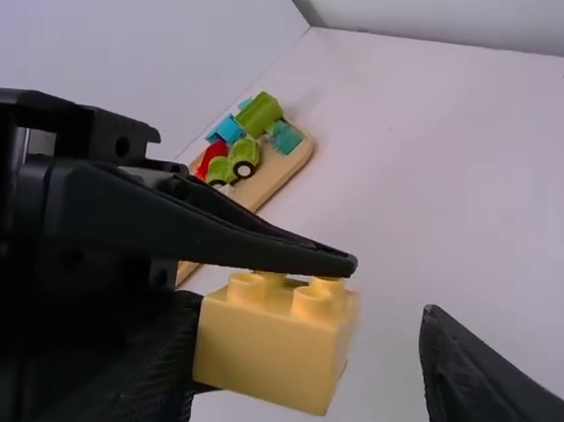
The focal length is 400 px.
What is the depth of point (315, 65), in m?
0.695
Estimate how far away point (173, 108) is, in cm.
78.9
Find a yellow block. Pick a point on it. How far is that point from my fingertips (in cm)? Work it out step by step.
Where the fingertips would meet: pixel (309, 329), depth: about 9.5 cm
Yellow block: pixel (274, 336), depth: about 9.0 cm
Forward = object depth - fingertip depth = 9.0 - 9.5 = -0.5 cm
Right of the fingertips: about -0.8 cm
Down from the fingertips: about 0.0 cm
Straight-line distance = sqrt(forward^2 + right^2 + down^2) = sqrt((-0.5)^2 + (-0.8)^2 + 0.0^2) = 0.9 cm
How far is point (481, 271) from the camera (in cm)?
26.8
